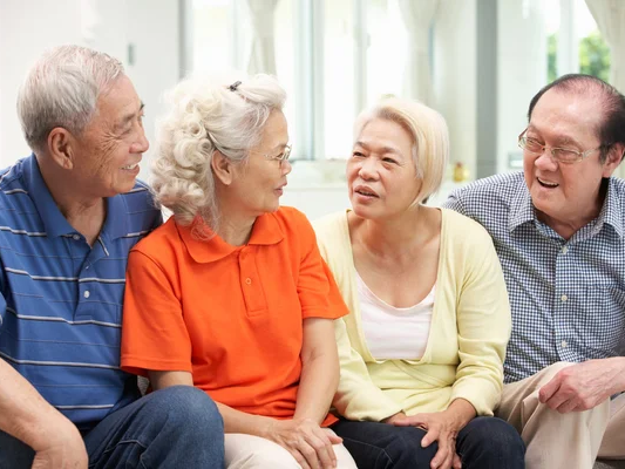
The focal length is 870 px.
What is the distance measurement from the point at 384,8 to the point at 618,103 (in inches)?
201

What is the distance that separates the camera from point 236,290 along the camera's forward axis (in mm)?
1938

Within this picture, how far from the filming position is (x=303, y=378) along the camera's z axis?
1.98 meters

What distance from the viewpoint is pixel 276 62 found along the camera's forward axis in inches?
277

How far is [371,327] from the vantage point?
2.16m

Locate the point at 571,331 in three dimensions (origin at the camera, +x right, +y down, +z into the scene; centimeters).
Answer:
(70, 26, 234)

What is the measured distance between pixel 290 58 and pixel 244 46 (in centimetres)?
40

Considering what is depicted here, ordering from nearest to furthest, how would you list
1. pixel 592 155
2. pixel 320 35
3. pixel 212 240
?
pixel 212 240 < pixel 592 155 < pixel 320 35

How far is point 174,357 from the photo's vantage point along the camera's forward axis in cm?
184

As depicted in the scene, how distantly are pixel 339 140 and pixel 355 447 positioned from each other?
5.42 meters

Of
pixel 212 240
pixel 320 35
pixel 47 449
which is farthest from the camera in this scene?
pixel 320 35

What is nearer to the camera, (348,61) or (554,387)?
(554,387)

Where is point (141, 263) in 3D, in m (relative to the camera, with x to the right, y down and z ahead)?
(-0.37, 0.06, 1.88)

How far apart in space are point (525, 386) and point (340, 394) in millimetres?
485

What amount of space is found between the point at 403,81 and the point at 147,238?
5.64 m

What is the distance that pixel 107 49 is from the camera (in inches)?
242

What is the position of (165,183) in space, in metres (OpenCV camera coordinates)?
(-0.33, -0.11, 1.93)

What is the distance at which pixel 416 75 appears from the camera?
286 inches

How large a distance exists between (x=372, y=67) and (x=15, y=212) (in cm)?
573

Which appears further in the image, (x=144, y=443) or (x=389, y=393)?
(x=389, y=393)

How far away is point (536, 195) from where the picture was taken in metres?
2.32

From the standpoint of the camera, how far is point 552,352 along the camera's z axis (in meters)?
2.33
